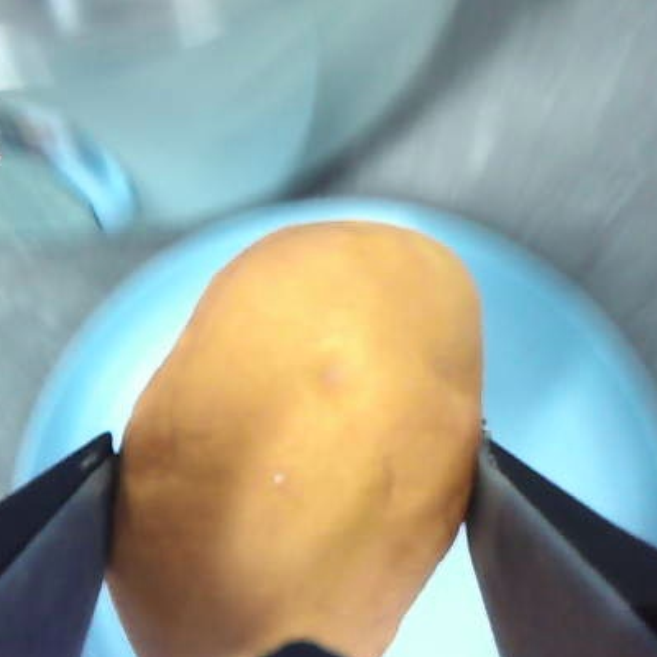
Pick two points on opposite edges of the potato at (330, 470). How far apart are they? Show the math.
True size ≈ 5.4 cm
Endpoints: (123, 445), (468, 488)
Size in the image = √((468 − 123)² + (488 − 445)²) = 348 px
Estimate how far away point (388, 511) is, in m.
0.102
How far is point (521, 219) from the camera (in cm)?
25.9
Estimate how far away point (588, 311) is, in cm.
23.1
